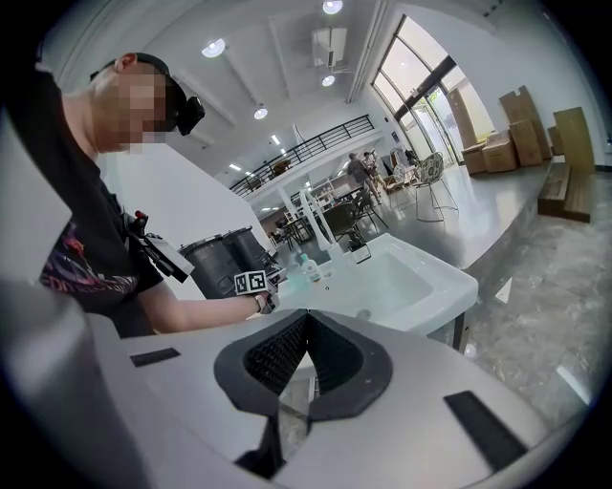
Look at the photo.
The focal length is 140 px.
Input: Let me know the depth of the point at x=376, y=309. In cm, please. Use a full sentence.
Output: From where the picture was taken, the point at x=376, y=309 is about 48 centimeters away.
Input: Let me know the depth of the point at x=324, y=273. In cm, please. Use a full sentence.
Output: From where the picture was taken, the point at x=324, y=273 is about 63 centimeters away.
Input: Let me know the depth of the point at x=274, y=216. In cm, please. Use a full sentence.
Output: From where the picture was taken, the point at x=274, y=216 is about 584 centimeters away.
Input: Let me know the depth of the point at x=284, y=155. In cm, please. Use a full sentence.
Output: From where the picture was taken, the point at x=284, y=155 is about 547 centimeters away.
Input: Let me know the depth of the point at x=196, y=281. In cm, please. Use a full sentence.
Output: From where the picture was taken, the point at x=196, y=281 is about 102 centimeters away.
Input: Let me know the depth of the point at x=225, y=165. In cm, please. Use a full sentence.
Output: From where the picture was taken, the point at x=225, y=165 is about 511 centimeters away.
